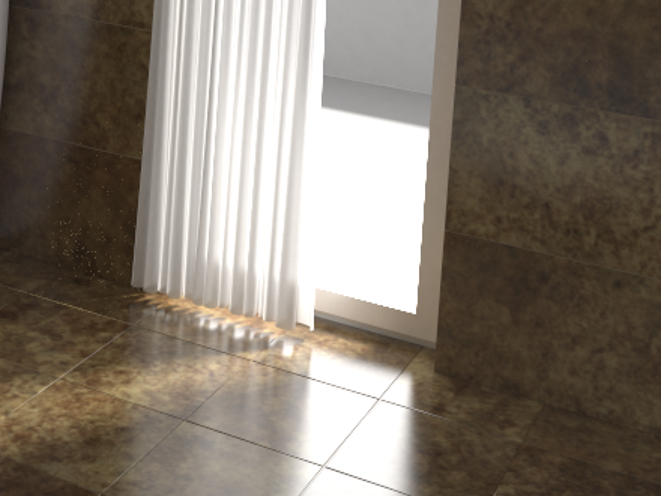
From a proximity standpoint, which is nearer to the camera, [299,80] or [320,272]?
[299,80]

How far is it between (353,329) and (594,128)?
0.89 metres

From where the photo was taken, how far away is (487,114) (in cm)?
315

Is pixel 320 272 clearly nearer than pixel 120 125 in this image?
No

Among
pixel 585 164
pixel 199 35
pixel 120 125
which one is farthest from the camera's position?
pixel 120 125

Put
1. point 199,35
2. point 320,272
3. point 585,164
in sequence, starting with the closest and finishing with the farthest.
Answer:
point 585,164 → point 199,35 → point 320,272

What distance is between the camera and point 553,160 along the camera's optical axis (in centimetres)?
313

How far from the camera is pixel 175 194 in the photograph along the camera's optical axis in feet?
11.5

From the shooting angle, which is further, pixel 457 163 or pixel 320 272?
pixel 320 272

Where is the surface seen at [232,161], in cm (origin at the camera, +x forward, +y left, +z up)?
(343, 25, 21)

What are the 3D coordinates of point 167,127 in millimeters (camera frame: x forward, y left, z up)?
(3488, 428, 305)

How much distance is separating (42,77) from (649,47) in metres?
1.65

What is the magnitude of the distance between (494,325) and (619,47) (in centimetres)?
74

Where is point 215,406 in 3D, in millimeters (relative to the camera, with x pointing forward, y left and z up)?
(3159, 264, -343)

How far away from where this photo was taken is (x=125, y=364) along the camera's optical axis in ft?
10.8

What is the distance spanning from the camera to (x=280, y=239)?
3.44m

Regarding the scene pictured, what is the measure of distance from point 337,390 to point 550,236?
0.62 meters

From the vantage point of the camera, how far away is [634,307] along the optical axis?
10.4 feet

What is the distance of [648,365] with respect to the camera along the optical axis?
320 cm

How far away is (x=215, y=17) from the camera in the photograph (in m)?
3.30

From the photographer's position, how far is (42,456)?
2901 millimetres

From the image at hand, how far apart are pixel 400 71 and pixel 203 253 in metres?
2.66

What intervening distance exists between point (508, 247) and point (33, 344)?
1174 mm
